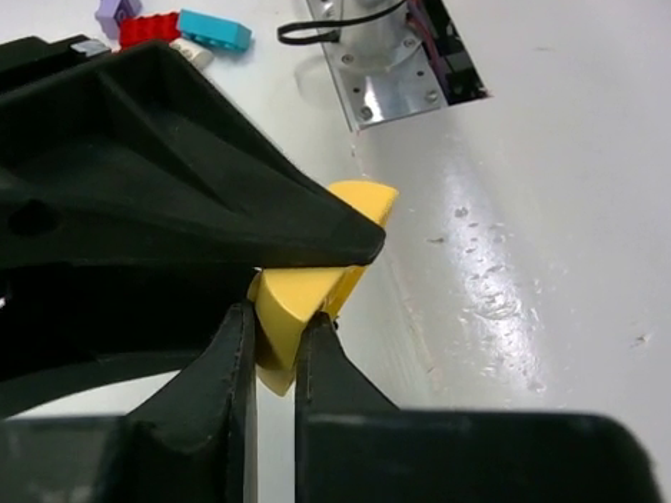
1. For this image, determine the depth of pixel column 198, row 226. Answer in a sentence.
Relative to the camera, pixel column 198, row 226 sits at a depth of 12.0 centimeters.
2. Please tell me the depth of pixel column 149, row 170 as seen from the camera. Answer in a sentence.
The depth of pixel column 149, row 170 is 12.9 centimeters.
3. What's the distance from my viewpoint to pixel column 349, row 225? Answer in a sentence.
From the viewpoint of this photo, pixel column 349, row 225 is 13.9 centimeters away.
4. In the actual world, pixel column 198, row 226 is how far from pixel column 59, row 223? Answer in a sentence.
Pixel column 59, row 223 lies at a distance from pixel column 198, row 226 of about 2.8 centimeters.
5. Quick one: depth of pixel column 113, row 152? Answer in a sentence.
Pixel column 113, row 152 appears at a camera distance of 13.0 centimeters.
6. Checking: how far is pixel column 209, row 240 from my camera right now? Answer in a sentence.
The z-distance from the camera to pixel column 209, row 240 is 12.1 centimeters.
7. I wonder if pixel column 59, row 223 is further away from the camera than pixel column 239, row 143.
nope
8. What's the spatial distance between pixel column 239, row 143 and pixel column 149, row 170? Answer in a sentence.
Pixel column 149, row 170 lies at a distance from pixel column 239, row 143 of about 2.6 centimeters.
